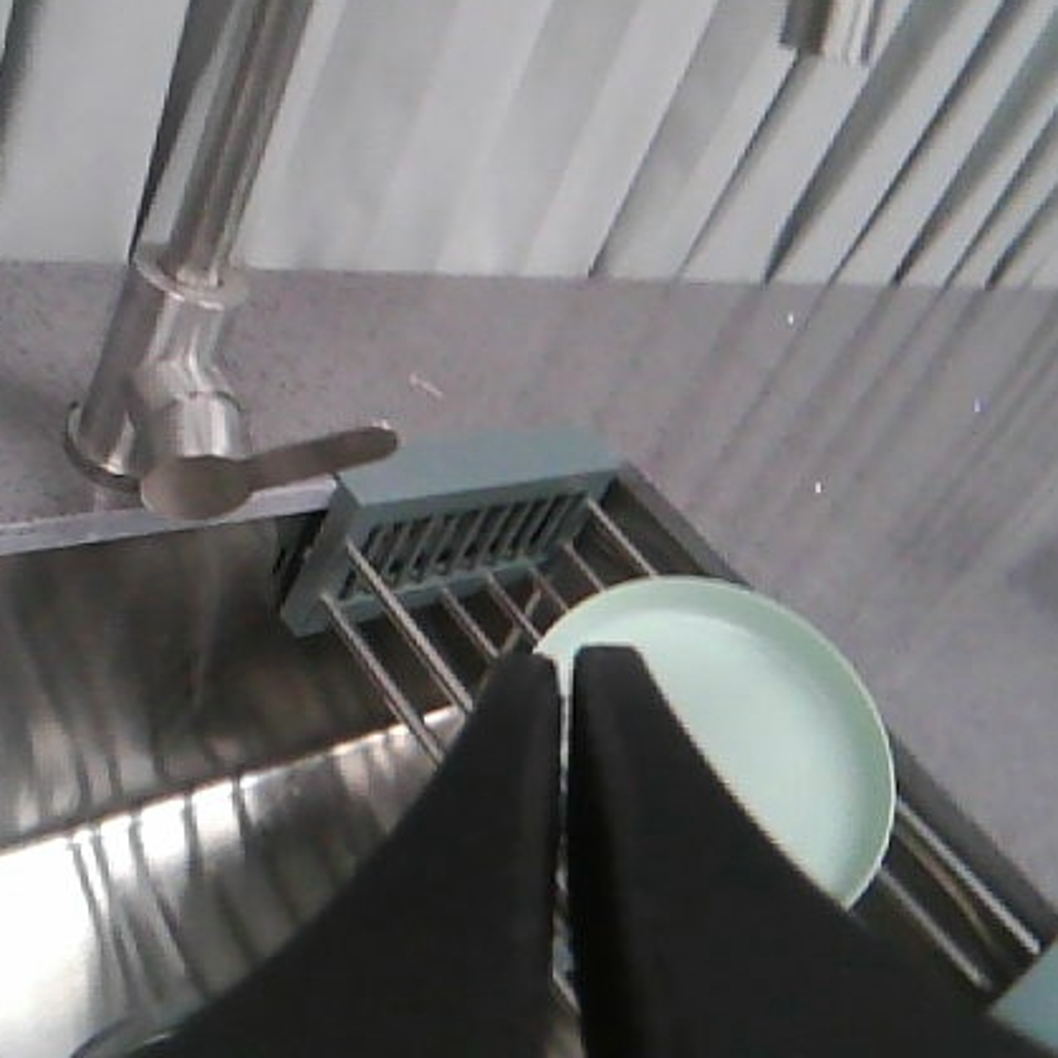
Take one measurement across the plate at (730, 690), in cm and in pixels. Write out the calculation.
Actual size ≈ 17.0 cm
Edge pixels: (603, 592), (893, 815)
Size in the image = √((893 - 603)² + (815 - 592)²) = 366 px
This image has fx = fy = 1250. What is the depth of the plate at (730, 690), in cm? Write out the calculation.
Distance = focal length · actual size / size in the image = 1250 · 17.0 / 366 = 58.1 cm
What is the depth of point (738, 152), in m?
0.915
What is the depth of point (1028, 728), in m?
0.685
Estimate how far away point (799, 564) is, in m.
0.716
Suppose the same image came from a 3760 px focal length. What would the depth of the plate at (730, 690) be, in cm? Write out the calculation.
Distance = focal length · actual size / size in the image = 3760 · 17.0 / 366 = 174.6 cm
